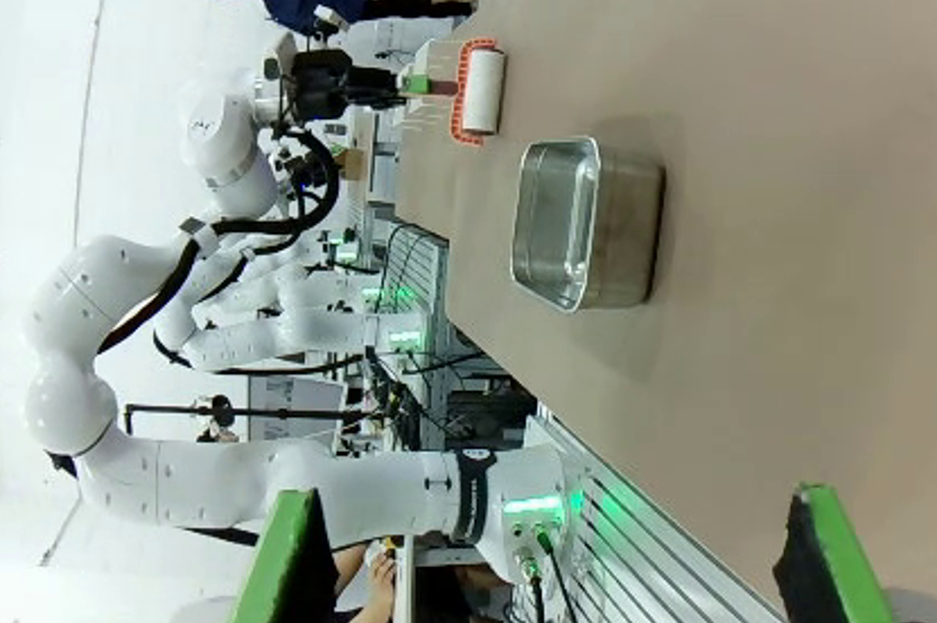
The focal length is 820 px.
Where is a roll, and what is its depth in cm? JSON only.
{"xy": [488, 62], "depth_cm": 99.3}
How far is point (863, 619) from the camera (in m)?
0.10
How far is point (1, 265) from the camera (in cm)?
353.2
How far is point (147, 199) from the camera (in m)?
3.75
